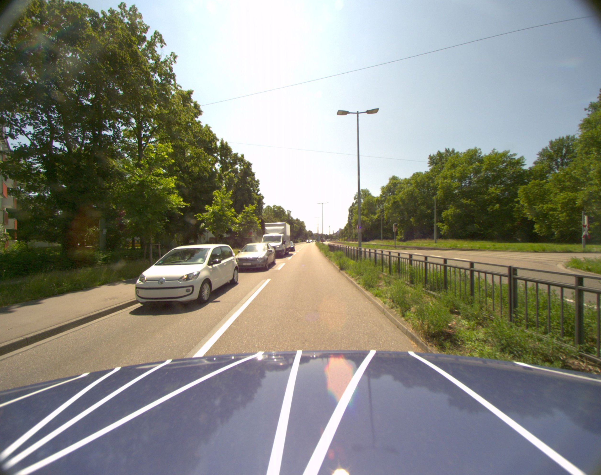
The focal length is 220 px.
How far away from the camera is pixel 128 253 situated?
47.3 feet

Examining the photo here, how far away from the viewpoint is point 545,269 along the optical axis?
1095cm

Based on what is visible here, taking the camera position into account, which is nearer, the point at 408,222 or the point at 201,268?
the point at 201,268

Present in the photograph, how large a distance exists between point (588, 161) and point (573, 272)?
4075 cm

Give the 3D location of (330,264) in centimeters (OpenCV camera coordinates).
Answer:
(190, 174, 1392)

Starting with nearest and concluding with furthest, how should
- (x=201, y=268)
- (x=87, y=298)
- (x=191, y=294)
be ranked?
(x=191, y=294) < (x=201, y=268) < (x=87, y=298)

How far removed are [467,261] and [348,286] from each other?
12314 mm

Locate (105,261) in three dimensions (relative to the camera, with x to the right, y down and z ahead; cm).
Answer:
(-1110, 135, 1231)

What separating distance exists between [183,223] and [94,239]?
26.7 feet

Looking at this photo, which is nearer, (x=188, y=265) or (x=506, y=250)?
(x=188, y=265)

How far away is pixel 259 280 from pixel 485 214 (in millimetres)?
59737

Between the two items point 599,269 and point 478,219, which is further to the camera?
point 478,219

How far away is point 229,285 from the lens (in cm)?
737

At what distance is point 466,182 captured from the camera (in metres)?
54.6

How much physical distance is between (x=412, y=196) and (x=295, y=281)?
6372 centimetres

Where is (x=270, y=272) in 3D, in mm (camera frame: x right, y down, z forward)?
(-1597, 1837, 11440)

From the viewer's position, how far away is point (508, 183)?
5593 centimetres

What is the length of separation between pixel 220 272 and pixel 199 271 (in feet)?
3.36

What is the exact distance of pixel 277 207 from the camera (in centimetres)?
6735

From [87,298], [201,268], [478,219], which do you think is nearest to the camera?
[201,268]

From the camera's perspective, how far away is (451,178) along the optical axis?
56888 millimetres

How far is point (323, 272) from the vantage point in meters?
11.0

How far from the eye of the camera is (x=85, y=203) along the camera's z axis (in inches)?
417
